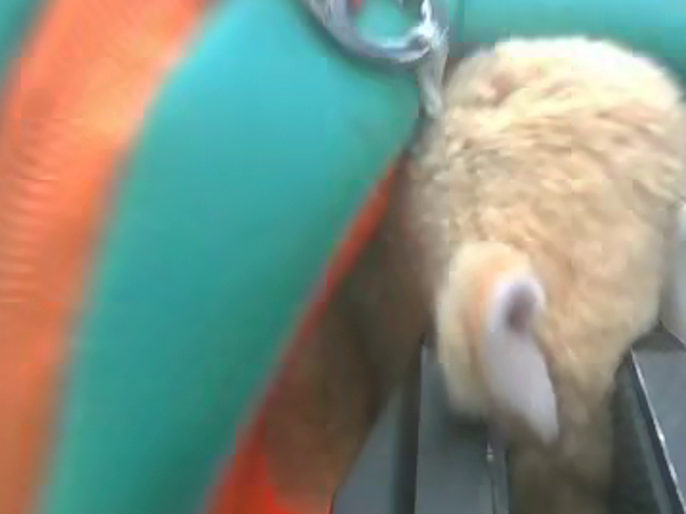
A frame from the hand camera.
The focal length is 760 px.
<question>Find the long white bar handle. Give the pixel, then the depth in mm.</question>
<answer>I'd need a view that shows the long white bar handle, and this one doesn't.</answer>
<question>Where in the image do you see the plush toy, and how far from the camera (in mm)?</question>
<answer>(585,234), 72 mm</answer>
